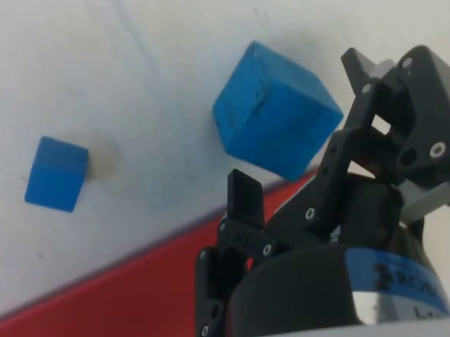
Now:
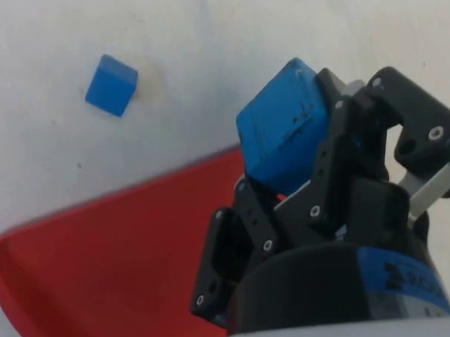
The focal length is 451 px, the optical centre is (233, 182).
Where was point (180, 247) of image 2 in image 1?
[174, 314]
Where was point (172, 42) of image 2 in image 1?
[122, 111]
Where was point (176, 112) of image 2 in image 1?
[143, 184]
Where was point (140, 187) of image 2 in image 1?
[116, 266]
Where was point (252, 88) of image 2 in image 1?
hidden
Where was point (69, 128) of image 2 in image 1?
[18, 220]
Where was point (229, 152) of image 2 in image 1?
[214, 215]
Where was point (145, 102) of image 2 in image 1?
[103, 179]
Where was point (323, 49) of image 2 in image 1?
hidden
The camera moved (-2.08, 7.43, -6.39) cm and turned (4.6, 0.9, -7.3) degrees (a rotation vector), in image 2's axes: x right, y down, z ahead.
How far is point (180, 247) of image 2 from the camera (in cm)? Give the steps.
Same point in image 1: (174, 314)
Lens distortion: small
With the camera's turn undone = (174, 314) rotated by (-4.6, -0.9, 7.3) degrees = (146, 345)
Parallax in y = 345 - 247 = 98 px
Pixels from centre = 345 - 182 = 163 px
Depth = (focal length * move down - pixels from centre * move ahead) / parallax = (451 * 7.43 - 163 * (-6.39)) / 98 = (3350.93 - (-1041.57)) / 98 = 4392.5 / 98 = 44.8 cm
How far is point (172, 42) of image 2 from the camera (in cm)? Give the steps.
Same point in image 1: (122, 111)
Lens distortion: small
With the camera's turn undone = (122, 111) rotated by (-4.6, -0.9, 7.3) degrees = (123, 134)
Parallax in y = 134 - 42 = 92 px
Pixels from centre = 134 - 182 = -48 px
Depth = (focal length * move down - pixels from centre * move ahead) / parallax = (451 * 7.43 - (-48) * (-6.39)) / 92 = (3350.93 - 306.72) / 92 = 3044.21 / 92 = 33.1 cm
